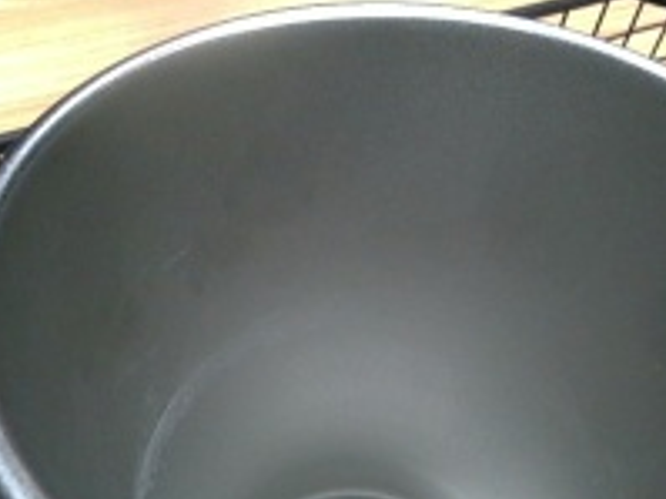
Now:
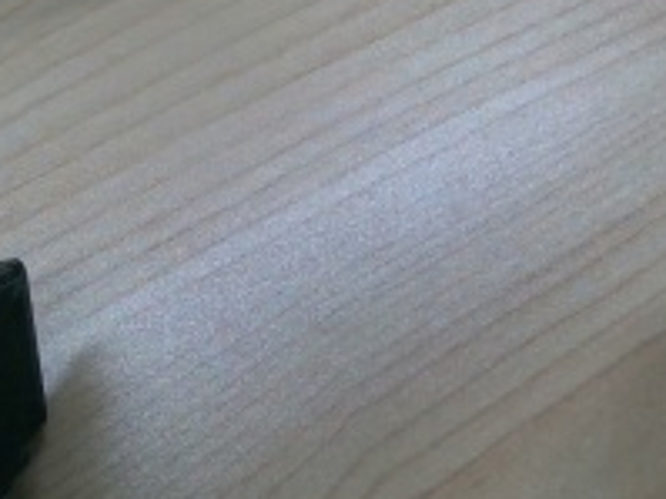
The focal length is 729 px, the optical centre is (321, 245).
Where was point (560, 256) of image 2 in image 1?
out of view
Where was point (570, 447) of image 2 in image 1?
out of view
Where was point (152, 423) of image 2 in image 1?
out of view
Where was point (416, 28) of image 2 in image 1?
out of view
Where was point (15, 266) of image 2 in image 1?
on the gripper
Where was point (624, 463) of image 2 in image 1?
out of view
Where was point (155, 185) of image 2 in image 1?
out of view
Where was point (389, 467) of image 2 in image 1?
out of view
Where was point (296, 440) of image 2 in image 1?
out of view
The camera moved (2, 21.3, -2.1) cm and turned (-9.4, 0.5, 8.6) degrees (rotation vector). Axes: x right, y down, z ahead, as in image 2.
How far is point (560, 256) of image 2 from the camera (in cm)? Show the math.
In image 1: out of view, so can't triangulate
Estimated depth ≈ 10.6 cm
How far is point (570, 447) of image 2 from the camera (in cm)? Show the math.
In image 1: out of view, so can't triangulate
Estimated depth ≈ 9.4 cm
